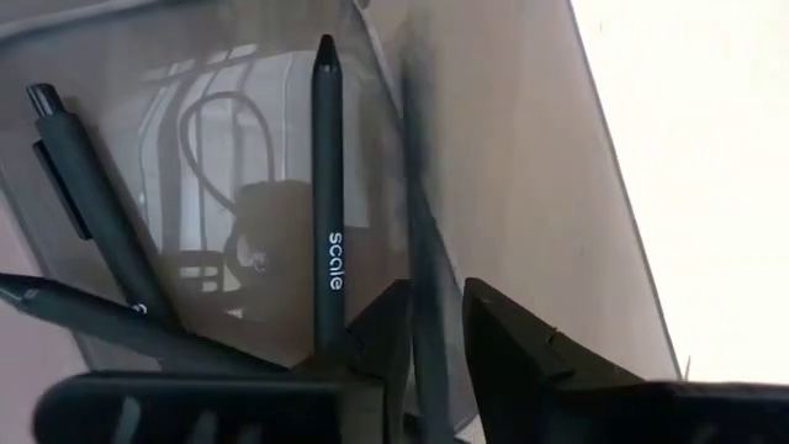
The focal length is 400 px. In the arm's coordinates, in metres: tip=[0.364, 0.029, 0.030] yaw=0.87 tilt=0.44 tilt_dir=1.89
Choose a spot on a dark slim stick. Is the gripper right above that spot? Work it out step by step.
Dark slim stick: at (422, 264)
Going straight down, the gripper lands at: (401, 280)
Gap right in the image ≈ 0.008 m
Gap up in the image ≈ 0.006 m
Image right, in the arm's axes = (cos(yaw), sin(yaw)) = (cos(0.87), sin(0.87)) = (0.645, 0.764)
Image up, in the arm's axes = (-sin(yaw), cos(yaw)) = (-0.764, 0.645)
Move = gap right · image right + gap up · image up = 0.008 · (0.645, 0.764) + 0.006 · (-0.764, 0.645) = (0.001, 0.010) m
Goal = tip + move = (0.364, 0.029) + (0.001, 0.010) = (0.365, 0.039) m
Distance to move = √(0.001² + 0.010²) = 0.010 m
Lined up (within 0.02 m)? 0.010 < 0.02, so yes
